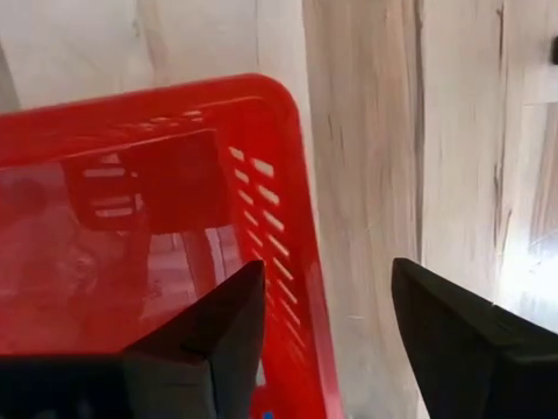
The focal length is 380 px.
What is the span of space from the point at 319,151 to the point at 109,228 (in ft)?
0.245

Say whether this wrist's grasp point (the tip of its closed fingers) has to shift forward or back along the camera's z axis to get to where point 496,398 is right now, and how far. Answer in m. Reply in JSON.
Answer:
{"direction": "back", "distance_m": 0.051}

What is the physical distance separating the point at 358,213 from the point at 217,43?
78 mm

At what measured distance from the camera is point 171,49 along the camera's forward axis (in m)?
0.115

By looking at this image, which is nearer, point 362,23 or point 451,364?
point 451,364

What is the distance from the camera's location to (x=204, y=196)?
0.423ft

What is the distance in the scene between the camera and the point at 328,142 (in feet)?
0.436

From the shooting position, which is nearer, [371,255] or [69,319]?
[69,319]

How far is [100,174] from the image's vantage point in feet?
0.395

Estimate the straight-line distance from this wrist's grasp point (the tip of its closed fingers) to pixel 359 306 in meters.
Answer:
0.059

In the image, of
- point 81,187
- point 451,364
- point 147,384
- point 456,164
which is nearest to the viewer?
point 147,384

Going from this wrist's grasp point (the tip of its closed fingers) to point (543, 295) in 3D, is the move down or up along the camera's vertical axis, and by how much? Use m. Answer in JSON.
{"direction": "down", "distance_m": 0.024}

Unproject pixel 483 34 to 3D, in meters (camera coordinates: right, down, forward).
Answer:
(0.074, -0.063, 0.132)

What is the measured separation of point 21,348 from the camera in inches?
5.10

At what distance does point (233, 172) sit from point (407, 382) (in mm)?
133

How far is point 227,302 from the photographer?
0.077 metres

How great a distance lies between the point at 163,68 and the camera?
0.381 ft

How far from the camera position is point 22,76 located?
11.1 centimetres

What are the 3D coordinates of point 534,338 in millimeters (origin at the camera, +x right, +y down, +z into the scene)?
(43, 21, 61)

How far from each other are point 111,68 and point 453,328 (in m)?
0.114

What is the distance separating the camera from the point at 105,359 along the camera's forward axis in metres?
0.036

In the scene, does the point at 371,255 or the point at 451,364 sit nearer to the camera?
the point at 451,364

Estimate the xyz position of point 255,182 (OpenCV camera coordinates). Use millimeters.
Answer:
(-8, -9, 127)

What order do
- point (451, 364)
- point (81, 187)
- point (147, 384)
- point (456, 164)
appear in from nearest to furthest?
point (147, 384) < point (451, 364) < point (81, 187) < point (456, 164)

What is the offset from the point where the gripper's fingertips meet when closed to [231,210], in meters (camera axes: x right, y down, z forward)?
(-0.032, -0.018, 0.023)

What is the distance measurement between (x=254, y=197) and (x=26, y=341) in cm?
9.0

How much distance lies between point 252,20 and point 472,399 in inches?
4.49
